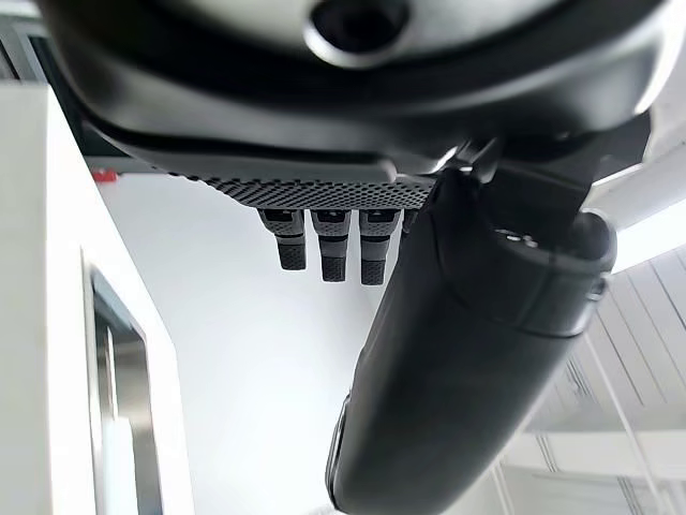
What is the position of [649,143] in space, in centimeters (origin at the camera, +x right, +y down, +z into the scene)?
(4.8, -2.1, 5.3)

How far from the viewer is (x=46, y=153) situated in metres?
0.350

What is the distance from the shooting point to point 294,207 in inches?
3.91

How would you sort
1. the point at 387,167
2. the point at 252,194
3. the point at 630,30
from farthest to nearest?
the point at 252,194, the point at 387,167, the point at 630,30

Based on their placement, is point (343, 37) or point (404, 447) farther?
point (404, 447)

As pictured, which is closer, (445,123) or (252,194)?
(445,123)

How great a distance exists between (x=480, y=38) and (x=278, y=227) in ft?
0.318

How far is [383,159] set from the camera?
6.1 centimetres

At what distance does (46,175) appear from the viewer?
0.340 m

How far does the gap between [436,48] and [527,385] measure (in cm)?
6.3

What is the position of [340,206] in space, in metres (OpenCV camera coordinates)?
(-0.006, -0.020, 0.101)

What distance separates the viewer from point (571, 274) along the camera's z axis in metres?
0.055

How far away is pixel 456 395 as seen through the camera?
68mm

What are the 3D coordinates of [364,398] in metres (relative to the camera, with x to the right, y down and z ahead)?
(0.002, 0.032, 0.080)

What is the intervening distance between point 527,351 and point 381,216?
0.093 meters

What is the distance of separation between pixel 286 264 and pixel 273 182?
90mm

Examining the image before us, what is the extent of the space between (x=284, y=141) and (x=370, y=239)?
110 mm

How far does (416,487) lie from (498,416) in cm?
3.3

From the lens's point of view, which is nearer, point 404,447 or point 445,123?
point 445,123

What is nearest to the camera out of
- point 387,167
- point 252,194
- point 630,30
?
point 630,30

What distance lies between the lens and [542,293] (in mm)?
57

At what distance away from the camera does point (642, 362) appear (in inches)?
88.42

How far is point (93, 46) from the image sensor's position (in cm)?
4.5
